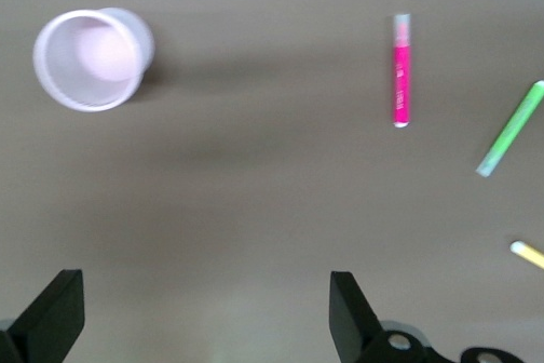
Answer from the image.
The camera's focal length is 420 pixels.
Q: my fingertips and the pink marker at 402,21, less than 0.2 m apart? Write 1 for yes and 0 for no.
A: 0
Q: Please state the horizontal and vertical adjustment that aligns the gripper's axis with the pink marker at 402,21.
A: 0.197 m to the right and 0.148 m up
